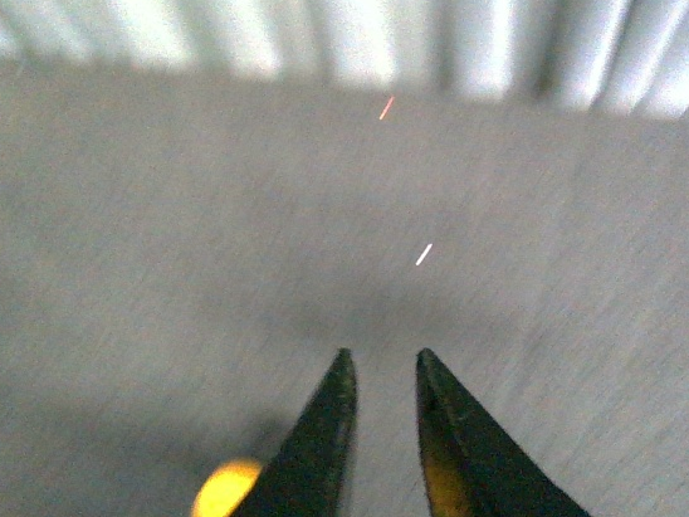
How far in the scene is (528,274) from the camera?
1.251 ft

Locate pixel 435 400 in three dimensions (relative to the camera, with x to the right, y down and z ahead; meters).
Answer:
(0.015, 0.023, 0.082)

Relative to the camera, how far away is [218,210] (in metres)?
0.464

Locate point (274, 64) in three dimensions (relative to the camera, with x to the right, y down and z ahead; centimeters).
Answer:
(-8.3, -22.9, 58.8)

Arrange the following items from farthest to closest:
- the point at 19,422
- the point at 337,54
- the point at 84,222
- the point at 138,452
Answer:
the point at 337,54, the point at 84,222, the point at 19,422, the point at 138,452

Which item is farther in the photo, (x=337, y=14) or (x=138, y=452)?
(x=337, y=14)

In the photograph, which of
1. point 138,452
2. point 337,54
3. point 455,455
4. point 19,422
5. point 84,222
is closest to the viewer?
point 455,455

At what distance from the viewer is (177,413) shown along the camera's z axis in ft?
1.173

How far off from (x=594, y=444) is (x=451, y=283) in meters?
0.143

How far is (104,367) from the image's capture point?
386 millimetres

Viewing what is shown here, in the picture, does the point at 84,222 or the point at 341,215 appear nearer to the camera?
the point at 341,215

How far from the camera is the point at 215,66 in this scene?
0.603 m

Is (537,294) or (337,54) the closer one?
(537,294)

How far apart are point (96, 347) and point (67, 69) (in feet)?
1.419

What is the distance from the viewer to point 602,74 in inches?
18.09

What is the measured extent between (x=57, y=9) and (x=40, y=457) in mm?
543

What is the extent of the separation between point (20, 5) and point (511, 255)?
66.9 cm

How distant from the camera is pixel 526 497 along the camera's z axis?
0.208ft

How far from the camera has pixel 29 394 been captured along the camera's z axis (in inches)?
15.01

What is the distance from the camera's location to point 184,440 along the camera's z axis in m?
0.346

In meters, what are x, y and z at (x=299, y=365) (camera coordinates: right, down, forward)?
(-0.033, 0.078, 0.366)

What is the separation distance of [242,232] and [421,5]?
0.279 metres

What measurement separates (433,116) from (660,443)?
33.7 centimetres
